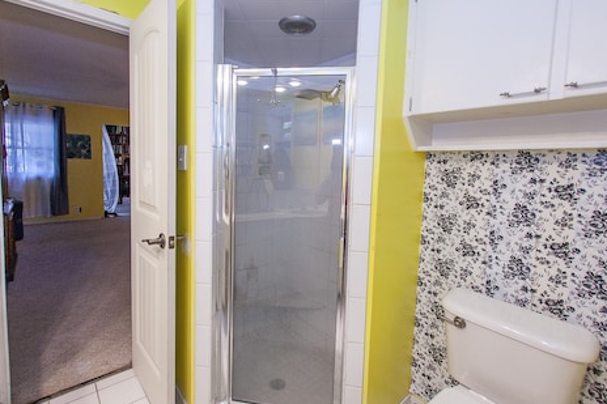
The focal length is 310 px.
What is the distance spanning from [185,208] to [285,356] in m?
1.13

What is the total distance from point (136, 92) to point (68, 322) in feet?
6.37

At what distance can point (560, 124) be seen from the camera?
1.22 meters

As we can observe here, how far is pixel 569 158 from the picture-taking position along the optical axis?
1226 mm

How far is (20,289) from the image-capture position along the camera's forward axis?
2810 mm

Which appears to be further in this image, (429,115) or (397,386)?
(397,386)

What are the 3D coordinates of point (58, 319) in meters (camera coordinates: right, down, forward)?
(-1.95, 0.93, 2.38)

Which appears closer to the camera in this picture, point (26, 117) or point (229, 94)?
point (229, 94)

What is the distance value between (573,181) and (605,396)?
79 centimetres

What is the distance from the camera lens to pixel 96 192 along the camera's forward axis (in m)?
5.87

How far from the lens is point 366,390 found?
1.44 metres

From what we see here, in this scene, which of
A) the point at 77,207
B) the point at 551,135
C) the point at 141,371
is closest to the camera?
the point at 551,135

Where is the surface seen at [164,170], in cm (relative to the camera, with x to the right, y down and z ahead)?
(-64, -14, 136)

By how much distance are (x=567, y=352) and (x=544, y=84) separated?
0.90 m

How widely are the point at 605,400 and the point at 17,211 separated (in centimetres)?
498

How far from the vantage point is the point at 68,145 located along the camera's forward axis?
5.42m

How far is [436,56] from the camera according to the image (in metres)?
1.30

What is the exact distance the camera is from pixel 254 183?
1.86m

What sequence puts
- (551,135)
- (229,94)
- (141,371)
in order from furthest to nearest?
(141,371)
(229,94)
(551,135)

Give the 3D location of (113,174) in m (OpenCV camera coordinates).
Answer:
(-3.98, -0.58, 6.21)

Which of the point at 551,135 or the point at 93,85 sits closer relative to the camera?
the point at 551,135

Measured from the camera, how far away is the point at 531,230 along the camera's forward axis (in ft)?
4.38

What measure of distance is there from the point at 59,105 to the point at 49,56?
2758 mm
